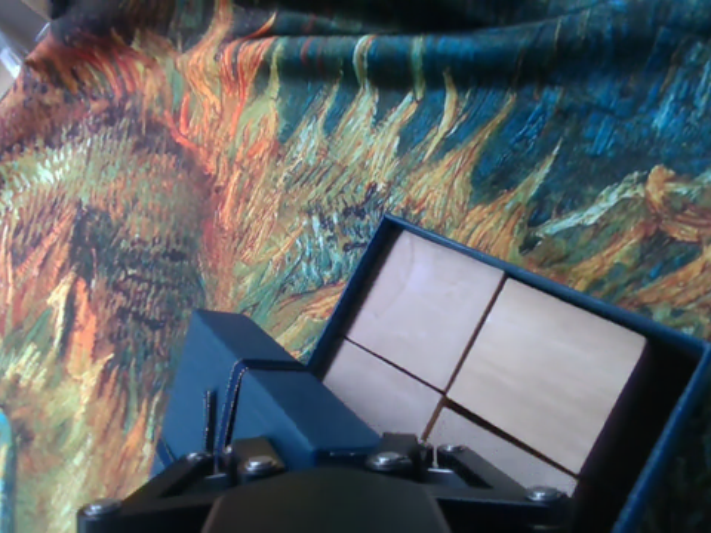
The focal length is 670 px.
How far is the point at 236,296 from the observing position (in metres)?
0.428

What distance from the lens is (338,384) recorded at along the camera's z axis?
30.9 cm

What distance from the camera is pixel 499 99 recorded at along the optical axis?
389 millimetres

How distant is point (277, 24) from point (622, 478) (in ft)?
1.203

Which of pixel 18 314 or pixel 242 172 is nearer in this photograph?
pixel 242 172

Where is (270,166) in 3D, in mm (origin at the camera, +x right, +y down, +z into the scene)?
(-57, -67, 448)

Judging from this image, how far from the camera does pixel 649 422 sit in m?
0.267

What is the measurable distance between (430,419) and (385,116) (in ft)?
0.683

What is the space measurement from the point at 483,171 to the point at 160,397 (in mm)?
246

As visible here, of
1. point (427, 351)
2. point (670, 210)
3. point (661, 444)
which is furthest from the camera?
point (670, 210)

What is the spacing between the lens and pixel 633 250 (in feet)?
1.096

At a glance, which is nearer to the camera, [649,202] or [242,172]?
[649,202]

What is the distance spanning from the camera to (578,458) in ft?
0.853

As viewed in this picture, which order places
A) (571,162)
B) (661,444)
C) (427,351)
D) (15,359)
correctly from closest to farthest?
1. (661,444)
2. (427,351)
3. (571,162)
4. (15,359)

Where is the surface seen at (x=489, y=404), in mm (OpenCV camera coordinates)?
(55, 57, 280)

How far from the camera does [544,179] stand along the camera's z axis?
14.35 inches

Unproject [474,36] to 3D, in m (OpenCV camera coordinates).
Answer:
(0.065, -0.126, 0.368)

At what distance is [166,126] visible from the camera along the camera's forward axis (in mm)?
500

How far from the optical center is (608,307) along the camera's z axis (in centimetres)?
26.4

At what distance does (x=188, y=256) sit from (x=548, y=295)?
261mm

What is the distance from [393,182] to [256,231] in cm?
9.7

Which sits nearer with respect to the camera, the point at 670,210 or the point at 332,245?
the point at 670,210

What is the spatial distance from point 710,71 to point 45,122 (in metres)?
0.480
